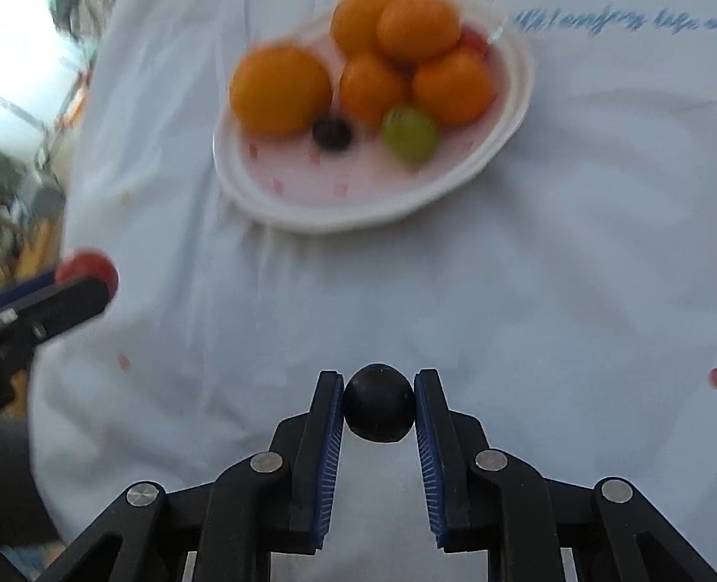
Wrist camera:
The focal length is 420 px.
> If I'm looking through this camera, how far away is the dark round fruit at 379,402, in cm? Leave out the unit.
11.8
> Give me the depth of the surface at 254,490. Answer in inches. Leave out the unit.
2.8
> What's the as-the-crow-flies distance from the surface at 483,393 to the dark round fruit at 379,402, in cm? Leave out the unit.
6.6
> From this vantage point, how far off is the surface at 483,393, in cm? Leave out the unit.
16.5
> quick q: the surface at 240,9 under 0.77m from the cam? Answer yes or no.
yes
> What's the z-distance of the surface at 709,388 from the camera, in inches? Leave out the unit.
4.7
